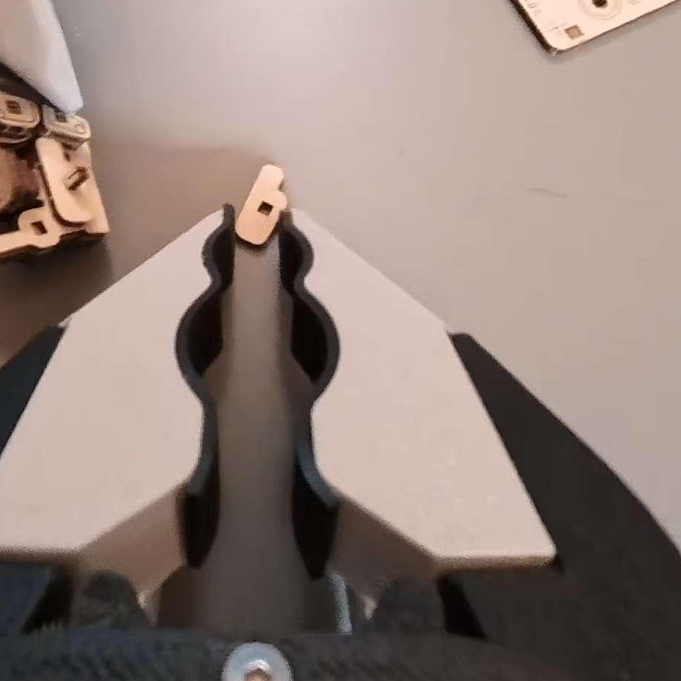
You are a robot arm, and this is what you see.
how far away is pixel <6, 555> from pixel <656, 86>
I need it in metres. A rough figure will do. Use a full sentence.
The Euclidean distance from pixel <656, 86> to pixel <6, 555> measures 0.19 m.
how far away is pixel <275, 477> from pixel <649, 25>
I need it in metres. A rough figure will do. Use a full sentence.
The Euclidean distance from pixel <649, 25> to pixel <275, 477> measures 0.16 m.
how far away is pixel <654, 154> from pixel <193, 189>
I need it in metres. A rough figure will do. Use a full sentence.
The Euclidean distance from pixel <193, 189> to pixel <654, 154> measures 0.12 m.
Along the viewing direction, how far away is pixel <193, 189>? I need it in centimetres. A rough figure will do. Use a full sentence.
Pixel <193, 189> lies at roughly 15 cm from the camera.
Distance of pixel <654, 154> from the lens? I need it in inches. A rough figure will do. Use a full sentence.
The distance between the lens and pixel <654, 154> is 7 in.
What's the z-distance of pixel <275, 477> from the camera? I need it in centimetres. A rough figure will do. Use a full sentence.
The distance between the lens and pixel <275, 477> is 15 cm.
